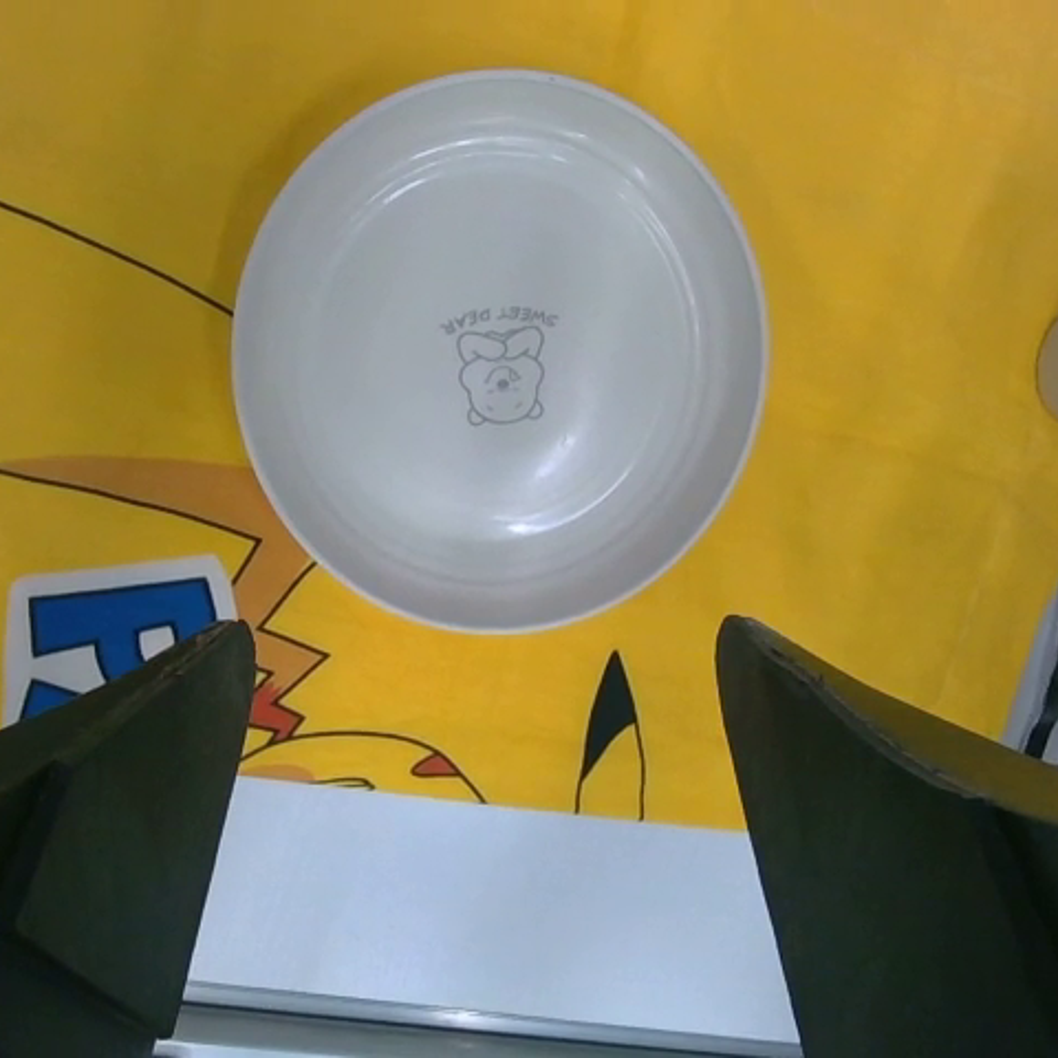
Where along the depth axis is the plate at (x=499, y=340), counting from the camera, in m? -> 0.327
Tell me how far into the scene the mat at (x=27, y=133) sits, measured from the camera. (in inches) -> 10.9
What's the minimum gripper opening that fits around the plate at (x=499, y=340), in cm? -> 19.9
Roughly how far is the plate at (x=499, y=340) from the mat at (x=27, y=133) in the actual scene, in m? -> 0.172
